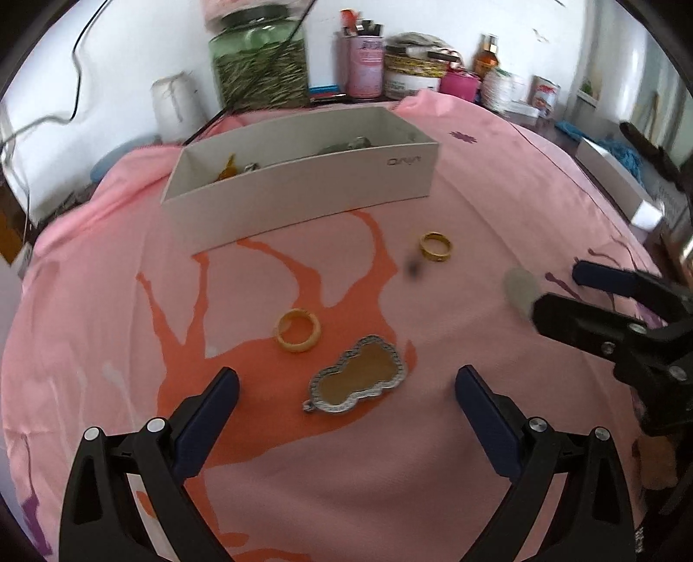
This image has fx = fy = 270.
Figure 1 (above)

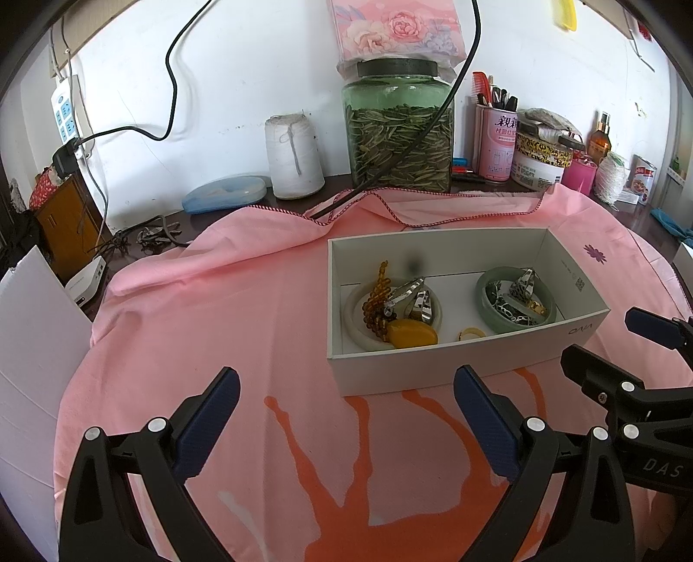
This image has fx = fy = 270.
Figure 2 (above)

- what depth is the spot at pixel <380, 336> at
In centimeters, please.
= 16.1
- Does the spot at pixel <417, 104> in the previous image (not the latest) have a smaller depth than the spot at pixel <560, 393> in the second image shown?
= No
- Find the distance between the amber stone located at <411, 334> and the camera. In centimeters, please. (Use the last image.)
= 15.5
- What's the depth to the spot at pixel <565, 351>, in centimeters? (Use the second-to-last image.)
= 11.5
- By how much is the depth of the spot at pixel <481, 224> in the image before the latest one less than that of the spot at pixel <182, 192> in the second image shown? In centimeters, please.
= 20.8
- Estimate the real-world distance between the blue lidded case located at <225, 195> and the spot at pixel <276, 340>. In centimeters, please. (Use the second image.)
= 28.0
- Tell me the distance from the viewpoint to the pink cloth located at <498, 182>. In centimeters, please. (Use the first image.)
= 20.7
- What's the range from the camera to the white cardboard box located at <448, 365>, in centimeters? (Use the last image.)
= 12.8
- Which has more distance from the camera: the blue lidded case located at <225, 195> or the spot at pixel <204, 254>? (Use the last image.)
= blue lidded case located at <225, 195>
